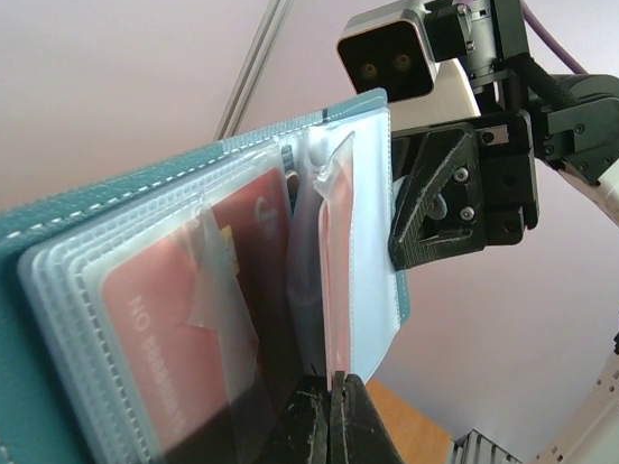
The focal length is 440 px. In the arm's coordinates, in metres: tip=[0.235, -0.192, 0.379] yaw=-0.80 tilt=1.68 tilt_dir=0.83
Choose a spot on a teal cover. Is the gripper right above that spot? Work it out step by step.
Teal cover: pixel (5, 349)
Going straight down, the gripper lands at: (329, 398)
Offset right in the image ≈ -0.053 m
Offset up in the image ≈ -0.028 m (measured in the arm's xy plane; from this camera angle, the point appears above the landing spot)
Image right, in the arm's axes = (cos(yaw), sin(yaw)) = (cos(-0.80), sin(-0.80)) = (0.697, -0.717)
Image up, in the arm's axes = (-sin(yaw), cos(yaw)) = (0.717, 0.697)
Move = offset right × image right + offset up × image up = -0.053 × (0.697, -0.717) + (-0.028) × (0.717, 0.697) = (-0.057, 0.018) m
Target = tip + move = (0.235, -0.192) + (-0.057, 0.018) = (0.178, -0.174) m
Distance to move = √((-0.057)² + 0.018²) = 0.060 m
Lined up (within 0.02 m)? 0.060 ≥ 0.02, so no
